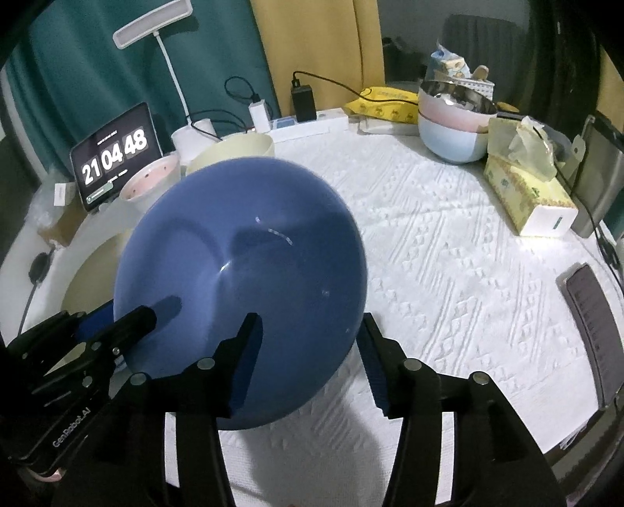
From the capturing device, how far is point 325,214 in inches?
5.74

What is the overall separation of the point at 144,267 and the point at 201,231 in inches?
2.17

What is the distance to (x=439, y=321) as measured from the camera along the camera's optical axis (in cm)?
16.8

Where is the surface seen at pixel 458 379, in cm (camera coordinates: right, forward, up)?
(5.3, 6.6, -4.4)

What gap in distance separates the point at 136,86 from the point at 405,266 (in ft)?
2.134

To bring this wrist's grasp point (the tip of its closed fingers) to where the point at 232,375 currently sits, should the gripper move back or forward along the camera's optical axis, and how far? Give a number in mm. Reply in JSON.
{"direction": "back", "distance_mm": 57}

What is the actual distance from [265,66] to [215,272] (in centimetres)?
43.9

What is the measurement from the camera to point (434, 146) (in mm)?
279

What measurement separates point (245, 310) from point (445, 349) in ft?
0.523

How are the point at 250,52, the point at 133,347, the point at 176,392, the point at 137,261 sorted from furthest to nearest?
the point at 250,52, the point at 137,261, the point at 133,347, the point at 176,392

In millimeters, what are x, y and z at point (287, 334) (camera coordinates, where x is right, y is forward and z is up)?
(-14, 156, -54)

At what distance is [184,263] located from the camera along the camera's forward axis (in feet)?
0.586

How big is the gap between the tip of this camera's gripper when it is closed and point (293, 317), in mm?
36

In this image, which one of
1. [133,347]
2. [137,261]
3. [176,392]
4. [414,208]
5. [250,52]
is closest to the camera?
[176,392]

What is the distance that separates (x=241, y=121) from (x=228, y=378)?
0.519 metres

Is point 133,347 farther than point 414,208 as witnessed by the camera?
No

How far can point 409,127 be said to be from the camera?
1.150 ft

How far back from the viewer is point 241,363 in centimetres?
8.1

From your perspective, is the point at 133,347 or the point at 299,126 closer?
the point at 133,347

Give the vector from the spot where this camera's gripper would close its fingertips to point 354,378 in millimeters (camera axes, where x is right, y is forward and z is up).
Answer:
(32, 26, -53)

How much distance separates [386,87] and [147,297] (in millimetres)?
493

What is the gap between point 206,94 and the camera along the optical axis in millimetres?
381

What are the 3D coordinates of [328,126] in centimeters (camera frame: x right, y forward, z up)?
(3.7, 39.8, 23.7)

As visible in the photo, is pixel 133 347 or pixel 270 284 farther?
pixel 270 284

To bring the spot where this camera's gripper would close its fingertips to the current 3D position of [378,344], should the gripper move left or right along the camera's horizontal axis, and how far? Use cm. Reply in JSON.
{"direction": "right", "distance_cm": 2.7}

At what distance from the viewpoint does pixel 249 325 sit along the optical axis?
0.346 feet

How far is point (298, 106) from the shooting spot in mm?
377
